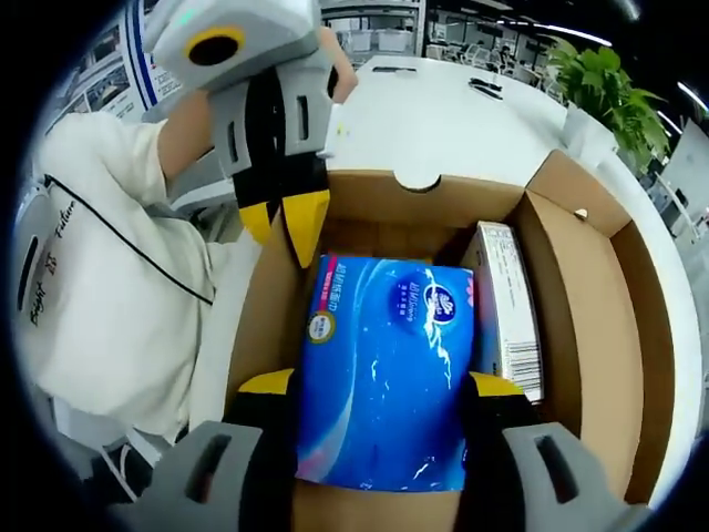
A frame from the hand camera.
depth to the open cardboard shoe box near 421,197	14 cm
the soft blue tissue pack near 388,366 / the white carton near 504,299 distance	7 cm
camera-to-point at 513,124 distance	41 cm
